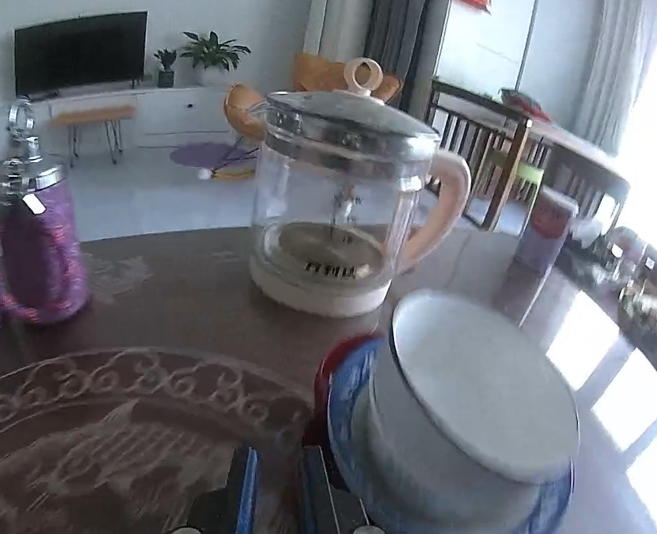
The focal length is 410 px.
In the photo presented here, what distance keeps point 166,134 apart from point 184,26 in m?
0.784

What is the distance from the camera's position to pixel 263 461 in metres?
0.229

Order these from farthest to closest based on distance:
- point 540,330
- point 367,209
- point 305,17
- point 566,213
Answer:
point 305,17 → point 566,213 → point 540,330 → point 367,209

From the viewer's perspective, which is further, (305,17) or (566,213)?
(305,17)

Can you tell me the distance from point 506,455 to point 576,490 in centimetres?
20.1

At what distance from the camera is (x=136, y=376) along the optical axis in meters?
0.264

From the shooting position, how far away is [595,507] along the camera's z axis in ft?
0.784

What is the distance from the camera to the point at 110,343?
0.286 m

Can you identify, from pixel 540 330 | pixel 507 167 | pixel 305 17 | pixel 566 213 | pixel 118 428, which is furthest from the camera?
pixel 305 17

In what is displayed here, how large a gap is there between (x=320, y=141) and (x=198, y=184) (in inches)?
73.09

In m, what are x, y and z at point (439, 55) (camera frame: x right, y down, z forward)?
(0.674, -1.269, 2.110)

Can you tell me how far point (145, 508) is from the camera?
7.14 inches

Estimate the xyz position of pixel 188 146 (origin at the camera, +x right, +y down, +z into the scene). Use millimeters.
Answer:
(-907, -852, 2559)

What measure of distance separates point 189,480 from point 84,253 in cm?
29.8

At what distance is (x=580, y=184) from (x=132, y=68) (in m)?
3.262

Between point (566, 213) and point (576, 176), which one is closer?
point (566, 213)

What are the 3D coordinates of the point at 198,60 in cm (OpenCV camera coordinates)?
(-79.4, -142.4, 238.3)

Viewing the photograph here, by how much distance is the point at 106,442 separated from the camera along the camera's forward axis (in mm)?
211

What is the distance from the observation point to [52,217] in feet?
0.797

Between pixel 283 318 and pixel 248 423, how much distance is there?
0.395 ft

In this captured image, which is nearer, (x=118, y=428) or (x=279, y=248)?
(x=118, y=428)

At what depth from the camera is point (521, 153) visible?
1755 mm

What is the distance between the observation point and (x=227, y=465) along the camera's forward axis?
220mm
